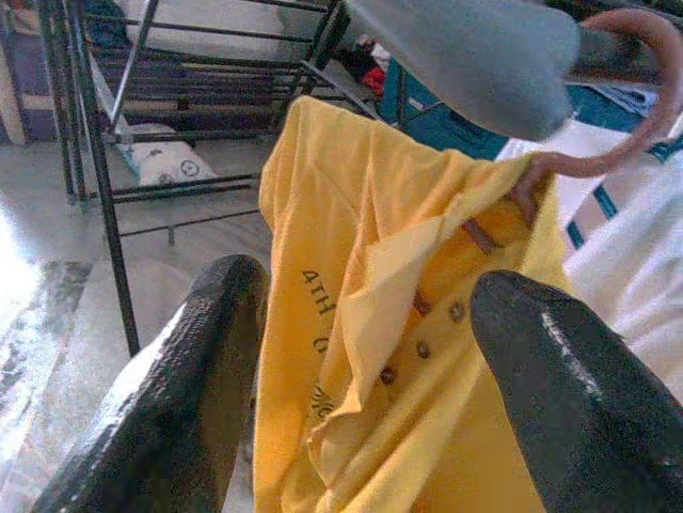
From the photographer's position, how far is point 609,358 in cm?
6.5

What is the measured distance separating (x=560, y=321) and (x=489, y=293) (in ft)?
0.085

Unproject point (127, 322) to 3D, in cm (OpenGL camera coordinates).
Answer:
(-31.1, -9.7, -62.0)

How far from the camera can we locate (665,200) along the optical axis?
0.305 m

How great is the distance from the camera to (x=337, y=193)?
300mm

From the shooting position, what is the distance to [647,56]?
14.7 centimetres

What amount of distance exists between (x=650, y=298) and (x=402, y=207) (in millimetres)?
195

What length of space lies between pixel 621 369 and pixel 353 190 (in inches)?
9.26

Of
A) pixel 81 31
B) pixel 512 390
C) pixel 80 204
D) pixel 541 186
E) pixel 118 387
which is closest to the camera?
pixel 118 387

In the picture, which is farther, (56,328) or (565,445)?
(56,328)

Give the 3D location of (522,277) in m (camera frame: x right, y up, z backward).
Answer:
(0.038, -0.005, -0.094)

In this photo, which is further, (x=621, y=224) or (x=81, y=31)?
(x=81, y=31)

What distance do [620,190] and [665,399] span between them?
0.330 m

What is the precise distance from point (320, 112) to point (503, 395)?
9.96 inches

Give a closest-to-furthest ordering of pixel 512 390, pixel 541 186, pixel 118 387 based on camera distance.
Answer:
pixel 118 387 < pixel 512 390 < pixel 541 186

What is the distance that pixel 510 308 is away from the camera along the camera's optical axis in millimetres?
87

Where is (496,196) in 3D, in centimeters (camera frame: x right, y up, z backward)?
(7.0, 2.7, -20.2)

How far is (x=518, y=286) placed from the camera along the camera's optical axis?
0.089 meters

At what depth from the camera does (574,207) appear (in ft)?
1.190

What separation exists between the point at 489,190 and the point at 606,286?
0.187 m

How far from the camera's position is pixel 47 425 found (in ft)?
2.393

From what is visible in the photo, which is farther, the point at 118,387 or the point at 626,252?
the point at 626,252

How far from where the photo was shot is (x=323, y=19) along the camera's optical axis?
923 millimetres
